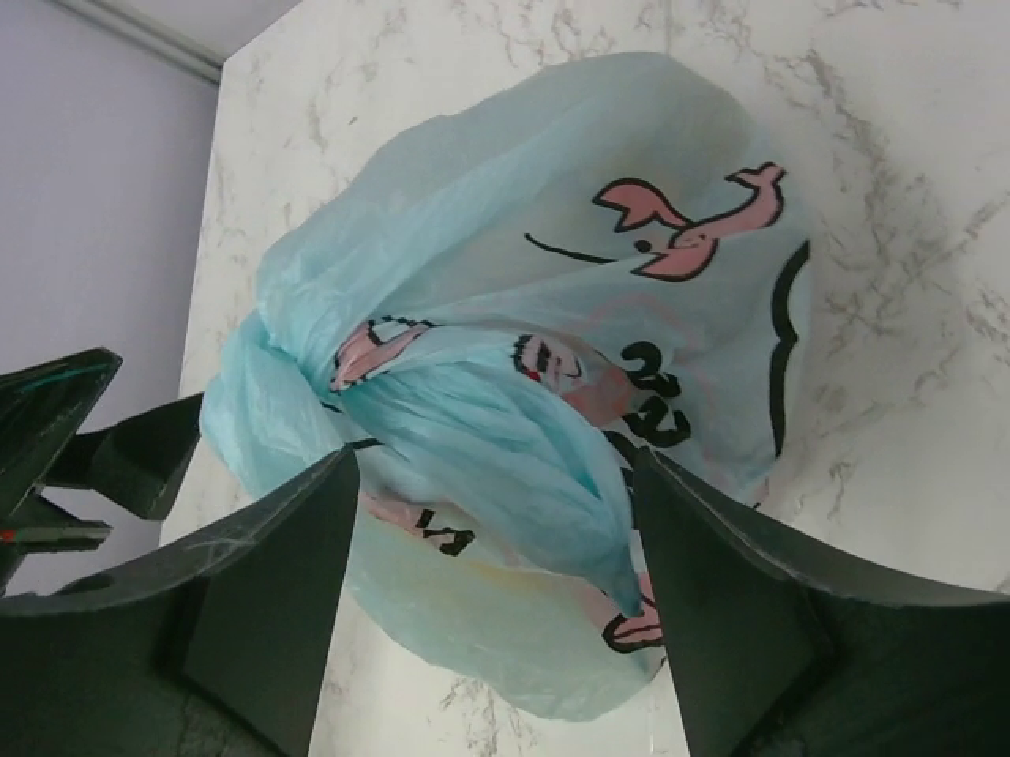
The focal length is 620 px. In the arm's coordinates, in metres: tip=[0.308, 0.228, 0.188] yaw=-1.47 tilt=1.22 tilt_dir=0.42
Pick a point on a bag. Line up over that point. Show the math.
Bag: at (553, 287)
Spot straight below the gripper: (505, 467)
Offset right in the picture ~ 0.001 m
Offset up in the picture ~ 0.052 m
Picture right, in the arm's axes = (cos(yaw), sin(yaw)) = (cos(-1.47), sin(-1.47)) = (0.101, -0.995)
Picture up, in the arm's axes = (-sin(yaw), cos(yaw)) = (0.995, 0.101)
Move = offset right * picture right + offset up * picture up = 0.001 * (0.101, -0.995) + 0.052 * (0.995, 0.101) = (0.052, 0.004) m
Target = tip + move = (0.308, 0.228) + (0.052, 0.004) = (0.360, 0.232) m
Distance to move = sqrt(0.052**2 + 0.004**2) = 0.052 m
Lined up to begin with (within 0.02 m)? 0.052 >= 0.02, so no
